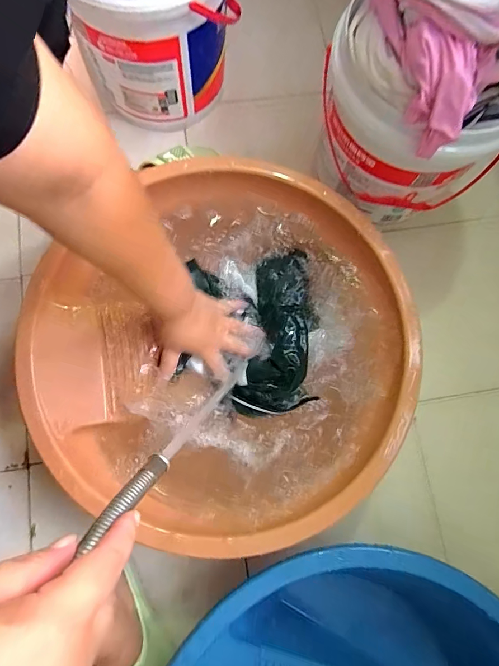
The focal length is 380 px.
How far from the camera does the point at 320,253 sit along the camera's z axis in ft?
1.777

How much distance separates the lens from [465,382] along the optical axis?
2.081 feet

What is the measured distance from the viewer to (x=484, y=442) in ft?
1.954

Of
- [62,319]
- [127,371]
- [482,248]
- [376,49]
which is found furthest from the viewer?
[482,248]

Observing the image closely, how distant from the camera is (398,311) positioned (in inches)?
19.97

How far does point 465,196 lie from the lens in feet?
2.227

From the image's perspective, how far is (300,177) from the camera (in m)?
0.520

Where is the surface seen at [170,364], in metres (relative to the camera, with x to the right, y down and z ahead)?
(-0.103, 0.040, 0.493)

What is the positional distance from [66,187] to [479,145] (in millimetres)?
451

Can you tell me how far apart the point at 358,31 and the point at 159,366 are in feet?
1.489

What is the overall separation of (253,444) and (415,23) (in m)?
0.465

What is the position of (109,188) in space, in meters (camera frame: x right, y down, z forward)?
(-0.105, -0.109, 0.285)

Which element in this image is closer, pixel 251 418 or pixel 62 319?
pixel 251 418

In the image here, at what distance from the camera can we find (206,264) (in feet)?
1.756

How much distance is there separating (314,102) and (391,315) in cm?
45.7

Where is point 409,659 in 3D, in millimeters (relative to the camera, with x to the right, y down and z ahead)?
(222, 454, 526)

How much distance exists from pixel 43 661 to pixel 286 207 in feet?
1.692

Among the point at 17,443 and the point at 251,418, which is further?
the point at 17,443

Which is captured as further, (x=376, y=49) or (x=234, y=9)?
(x=234, y=9)

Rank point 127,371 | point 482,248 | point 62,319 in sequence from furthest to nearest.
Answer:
point 482,248, point 62,319, point 127,371

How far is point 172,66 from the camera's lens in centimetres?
58.0

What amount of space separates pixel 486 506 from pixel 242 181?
596 millimetres

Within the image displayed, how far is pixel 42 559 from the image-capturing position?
17.8 centimetres
